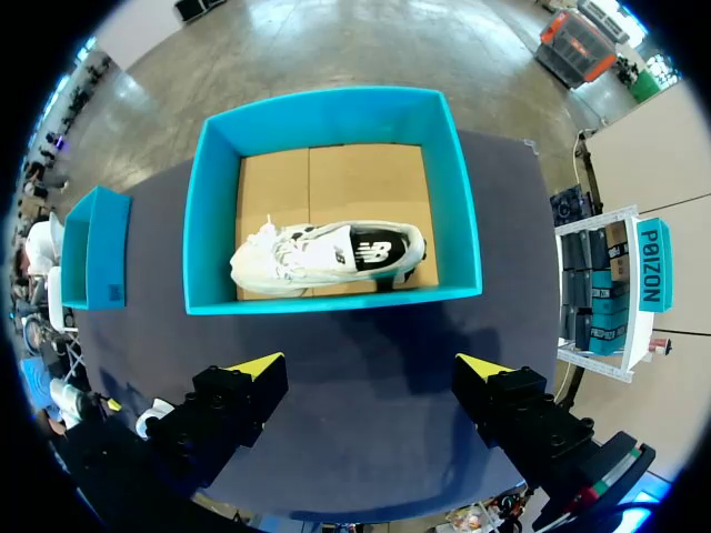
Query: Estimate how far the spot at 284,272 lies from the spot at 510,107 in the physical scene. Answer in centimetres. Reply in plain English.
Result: The estimated distance from the spot at 284,272 to the spot at 510,107 is 212 centimetres.
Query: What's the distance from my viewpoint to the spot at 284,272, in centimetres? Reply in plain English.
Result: The spot at 284,272 sits 29 centimetres from the camera.
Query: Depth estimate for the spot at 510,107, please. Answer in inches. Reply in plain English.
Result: The estimated depth of the spot at 510,107 from the camera is 51 inches.
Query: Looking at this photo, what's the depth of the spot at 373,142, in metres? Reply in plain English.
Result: From the lens, the spot at 373,142 is about 0.39 metres away.
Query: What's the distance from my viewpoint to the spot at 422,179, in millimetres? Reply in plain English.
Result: The camera sees the spot at 422,179 at a depth of 394 millimetres.
